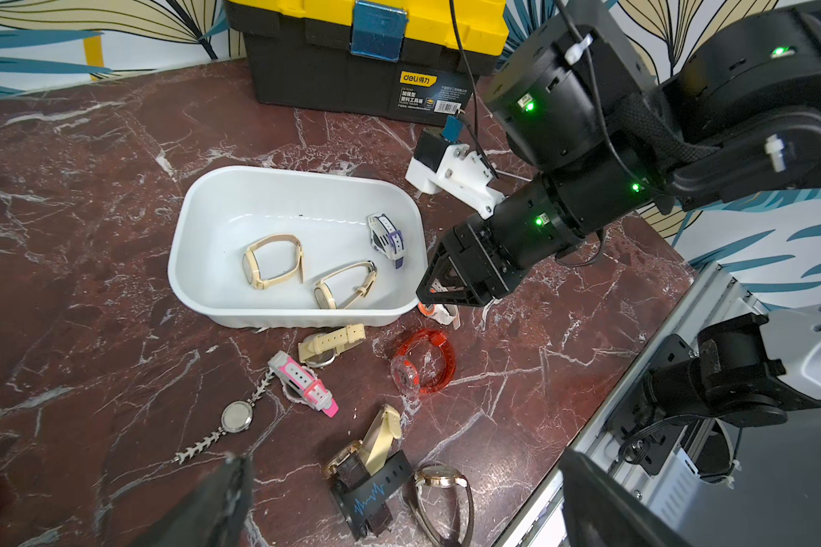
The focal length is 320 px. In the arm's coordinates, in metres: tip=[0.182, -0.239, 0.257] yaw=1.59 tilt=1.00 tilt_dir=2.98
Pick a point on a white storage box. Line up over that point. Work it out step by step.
White storage box: at (185, 223)
Where the gripper would land: (340, 472)
Offset right in the image ≈ -0.170 m
Offset up in the image ≈ 0.201 m
Image right, in the arm's axes = (cos(yaw), sin(yaw)) = (cos(1.59), sin(1.59)) = (-0.019, 1.000)
Image up, in the arm's axes = (-sin(yaw), cos(yaw)) = (-1.000, -0.019)
Move = offset right * image right + offset up * image up = -0.170 * (-0.019, 1.000) + 0.201 * (-1.000, -0.019) = (-0.198, -0.174) m
Target = tip + move = (0.182, -0.239) + (-0.198, -0.174) = (-0.016, -0.413) m
Length of the move = sqrt((-0.198)^2 + (-0.174)^2) = 0.264 m
Lined up to begin with (within 0.02 m)? 0.264 >= 0.02, so no
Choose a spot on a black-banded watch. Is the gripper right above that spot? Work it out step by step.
Black-banded watch: at (369, 488)
Where the gripper would land: (340, 472)
Offset right in the image ≈ 0.023 m
Offset up in the image ≈ -0.011 m
Image right, in the arm's axes = (cos(yaw), sin(yaw)) = (cos(1.59), sin(1.59)) = (-0.019, 1.000)
Image up, in the arm's axes = (-sin(yaw), cos(yaw)) = (-1.000, -0.019)
Move = offset right * image right + offset up * image up = 0.023 * (-0.019, 1.000) + (-0.011) * (-1.000, -0.019) = (0.011, 0.023) m
Target = tip + move = (0.182, -0.239) + (0.011, 0.023) = (0.193, -0.216) m
Length of the move = sqrt(0.011^2 + 0.023^2) = 0.025 m
Lined up (within 0.02 m)? 0.025 >= 0.02, so no
